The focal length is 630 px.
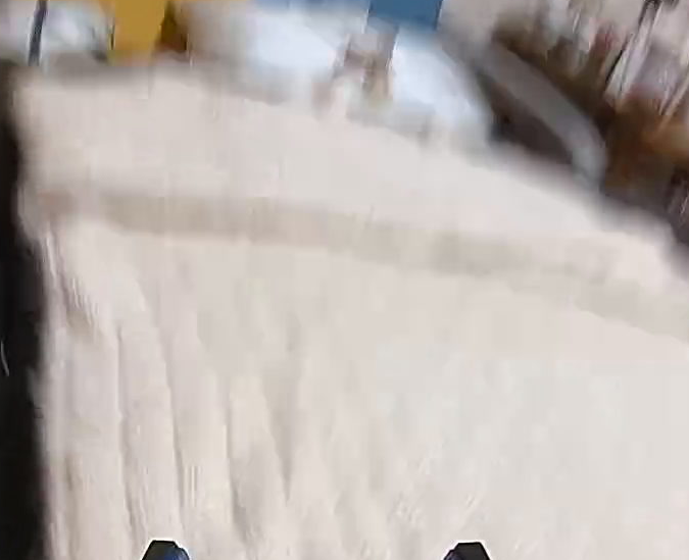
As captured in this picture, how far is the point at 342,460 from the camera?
206 mm

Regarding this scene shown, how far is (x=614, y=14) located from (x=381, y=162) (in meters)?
1.58

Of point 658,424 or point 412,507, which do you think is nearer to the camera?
point 412,507

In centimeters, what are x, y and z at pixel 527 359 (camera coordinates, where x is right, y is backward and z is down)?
(9.2, -30.5, 3.8)

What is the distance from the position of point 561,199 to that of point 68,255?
0.41 meters

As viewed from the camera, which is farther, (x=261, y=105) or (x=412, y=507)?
(x=261, y=105)

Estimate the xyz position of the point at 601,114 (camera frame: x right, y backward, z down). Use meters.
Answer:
(0.578, -1.313, -0.392)

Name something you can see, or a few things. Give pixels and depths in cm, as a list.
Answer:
- cream knitted sweater (377, 410): 23.2 cm

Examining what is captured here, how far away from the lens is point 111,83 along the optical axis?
34.5cm

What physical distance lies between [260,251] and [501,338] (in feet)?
0.42

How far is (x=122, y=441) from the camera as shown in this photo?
176mm

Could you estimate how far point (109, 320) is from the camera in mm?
211

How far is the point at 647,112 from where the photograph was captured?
4.359 feet

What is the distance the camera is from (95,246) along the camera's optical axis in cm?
23.6

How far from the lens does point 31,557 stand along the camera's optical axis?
147mm

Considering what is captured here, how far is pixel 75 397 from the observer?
18.1 cm

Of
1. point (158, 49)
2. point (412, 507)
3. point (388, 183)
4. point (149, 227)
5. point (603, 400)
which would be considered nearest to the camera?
point (412, 507)

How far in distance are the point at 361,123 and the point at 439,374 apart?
0.704ft
